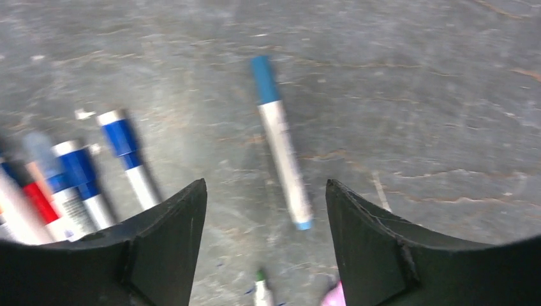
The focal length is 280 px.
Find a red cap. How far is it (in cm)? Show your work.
Pixel: (32, 190)
Opposite edges: (28, 184), (53, 221)
Size in the image = sqrt((53 - 28)**2 + (221 - 184)**2) = 45 px
Real size ~ 3.0 cm
Depth = focal length * real size / size in the image = 280 * 3.0 / 45 = 18.7 cm
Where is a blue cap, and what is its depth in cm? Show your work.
Pixel: (261, 69)
Opposite edges: (258, 56), (270, 102)
Size in the image = sqrt((270 - 258)**2 + (102 - 56)**2) = 48 px
Real size ~ 3.1 cm
Depth = focal length * real size / size in the image = 280 * 3.1 / 48 = 18.1 cm
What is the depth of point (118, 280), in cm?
6.2
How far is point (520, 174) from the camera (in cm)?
20.0
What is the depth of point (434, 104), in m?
0.191
